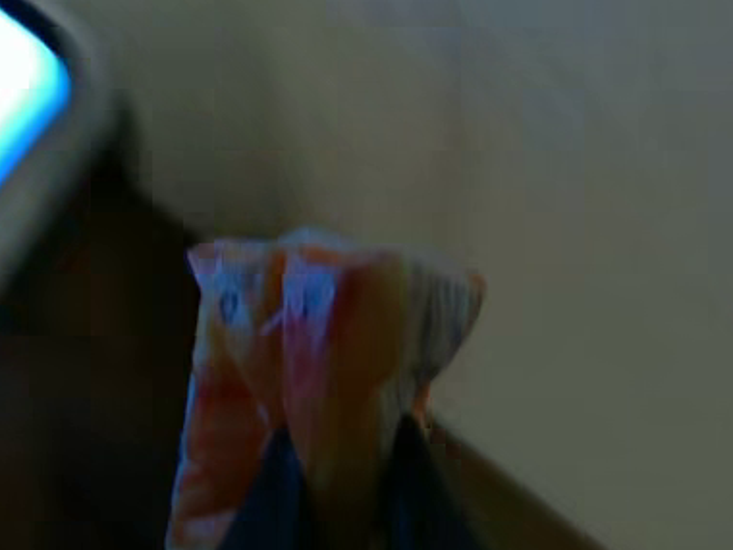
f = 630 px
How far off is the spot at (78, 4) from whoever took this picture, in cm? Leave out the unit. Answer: 18.5
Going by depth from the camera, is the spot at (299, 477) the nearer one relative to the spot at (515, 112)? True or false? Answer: true
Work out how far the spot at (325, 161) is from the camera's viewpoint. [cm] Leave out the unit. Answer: 21.2
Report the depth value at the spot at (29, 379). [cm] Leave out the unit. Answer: 20.4
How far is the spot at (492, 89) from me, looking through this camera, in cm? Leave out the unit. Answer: 17.9
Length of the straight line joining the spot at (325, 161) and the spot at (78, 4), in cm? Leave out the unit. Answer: 9.1
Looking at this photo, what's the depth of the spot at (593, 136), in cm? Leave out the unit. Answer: 18.3
